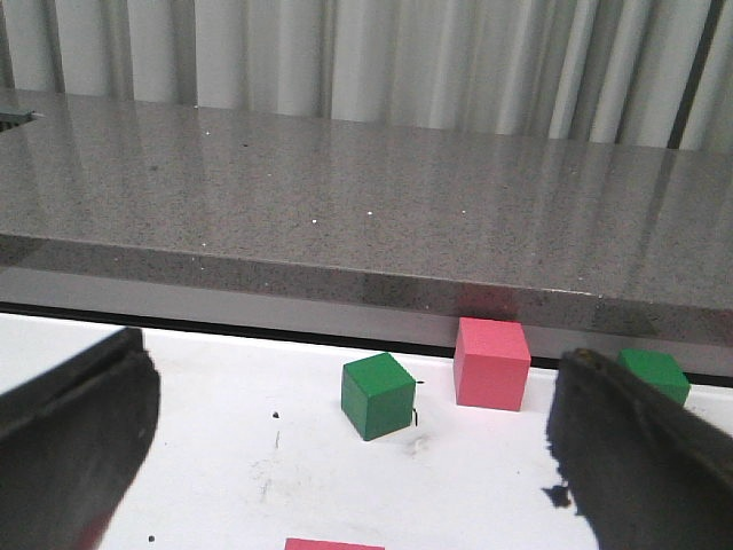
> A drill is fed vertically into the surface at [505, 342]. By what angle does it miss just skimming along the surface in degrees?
around 89 deg
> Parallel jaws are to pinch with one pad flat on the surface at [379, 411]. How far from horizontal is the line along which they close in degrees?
around 1 deg
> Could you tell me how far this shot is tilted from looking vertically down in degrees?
around 61 deg
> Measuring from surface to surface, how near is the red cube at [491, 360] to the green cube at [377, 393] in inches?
around 2.2 inches
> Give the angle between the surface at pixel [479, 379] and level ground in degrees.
around 90 deg
